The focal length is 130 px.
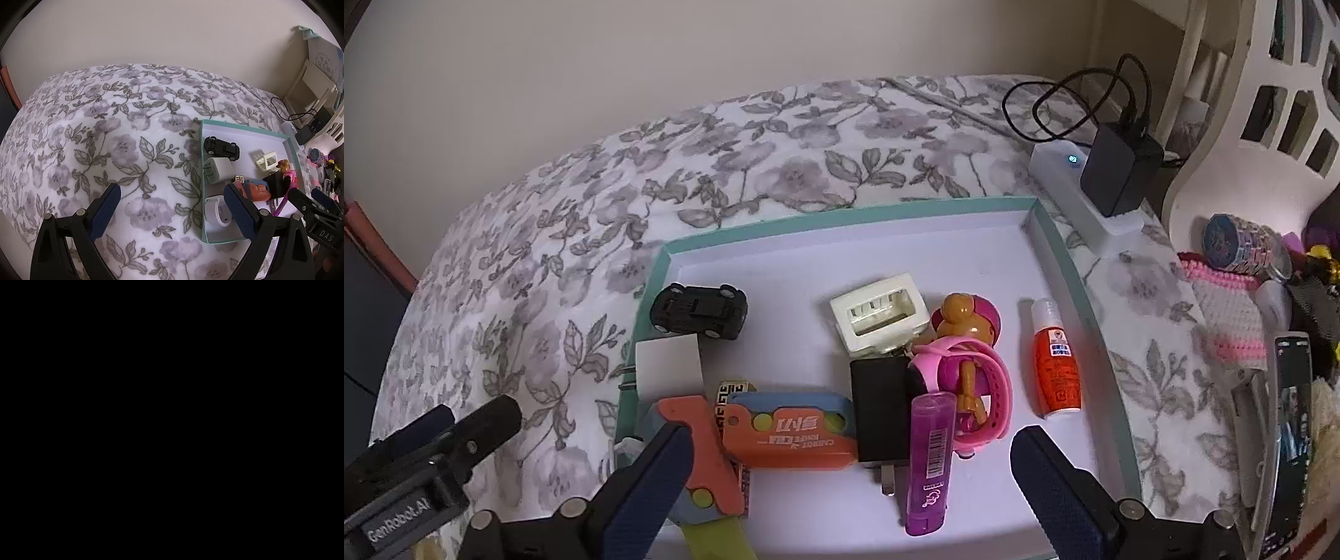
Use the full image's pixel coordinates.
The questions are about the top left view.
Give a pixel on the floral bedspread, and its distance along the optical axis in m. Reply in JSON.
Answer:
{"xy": [107, 129], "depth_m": 0.270}

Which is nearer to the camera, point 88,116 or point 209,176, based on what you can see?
point 209,176

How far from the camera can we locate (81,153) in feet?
0.767

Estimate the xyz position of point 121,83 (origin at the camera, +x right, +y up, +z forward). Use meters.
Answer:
(-0.158, 0.205, 0.364)

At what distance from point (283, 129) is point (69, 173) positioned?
2.006ft

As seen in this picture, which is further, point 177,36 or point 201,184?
point 177,36

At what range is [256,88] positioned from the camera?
44.4 cm

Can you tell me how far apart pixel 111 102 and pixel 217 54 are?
43.2 cm

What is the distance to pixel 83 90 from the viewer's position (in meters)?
0.346

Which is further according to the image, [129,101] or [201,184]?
[129,101]

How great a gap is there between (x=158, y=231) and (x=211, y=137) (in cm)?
19.2

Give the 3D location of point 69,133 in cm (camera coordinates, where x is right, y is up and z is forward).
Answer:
(-25.2, 3.8, 25.5)

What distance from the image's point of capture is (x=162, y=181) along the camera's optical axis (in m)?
0.224

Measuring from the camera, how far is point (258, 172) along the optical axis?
9.55 inches

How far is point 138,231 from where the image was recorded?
0.175 metres

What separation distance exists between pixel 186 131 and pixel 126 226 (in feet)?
0.727

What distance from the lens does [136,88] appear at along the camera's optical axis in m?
0.348

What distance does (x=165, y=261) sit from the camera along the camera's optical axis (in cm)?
15.2
